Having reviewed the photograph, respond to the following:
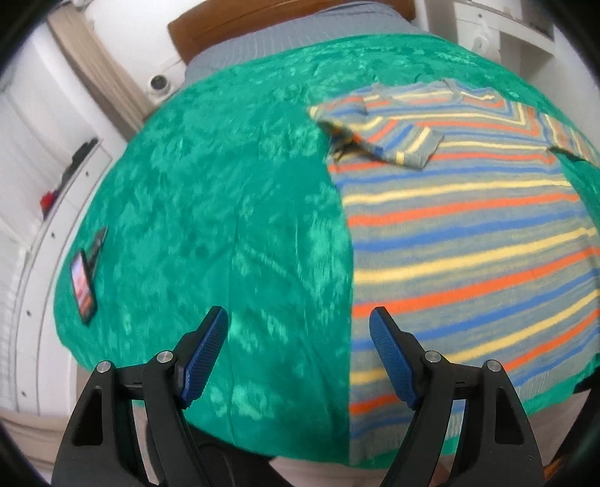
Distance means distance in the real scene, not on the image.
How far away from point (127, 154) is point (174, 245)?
0.67 meters

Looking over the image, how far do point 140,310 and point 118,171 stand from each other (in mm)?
606

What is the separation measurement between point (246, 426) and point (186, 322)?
0.13 meters

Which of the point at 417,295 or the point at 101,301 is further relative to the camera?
the point at 101,301

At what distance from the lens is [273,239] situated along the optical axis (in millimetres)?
239

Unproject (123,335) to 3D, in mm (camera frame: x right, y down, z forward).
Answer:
(-243, 122, 240)

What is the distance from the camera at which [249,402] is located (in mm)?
168

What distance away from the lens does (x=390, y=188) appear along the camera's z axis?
0.22 meters

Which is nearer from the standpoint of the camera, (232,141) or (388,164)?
(388,164)

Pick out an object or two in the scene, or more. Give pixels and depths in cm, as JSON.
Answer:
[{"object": "green blanket", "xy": [225, 224], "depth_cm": 27.1}, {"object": "striped shirt", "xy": [468, 232], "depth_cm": 16.8}]

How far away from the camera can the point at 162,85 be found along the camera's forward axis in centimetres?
135.6

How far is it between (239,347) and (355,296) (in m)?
0.12

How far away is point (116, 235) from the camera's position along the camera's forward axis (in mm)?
366

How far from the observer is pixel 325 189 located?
0.821ft

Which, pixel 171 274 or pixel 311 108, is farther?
pixel 311 108

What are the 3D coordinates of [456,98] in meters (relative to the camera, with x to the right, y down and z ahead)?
(0.282, -0.263, 0.264)

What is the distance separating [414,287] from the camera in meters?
0.17

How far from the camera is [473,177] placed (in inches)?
7.53
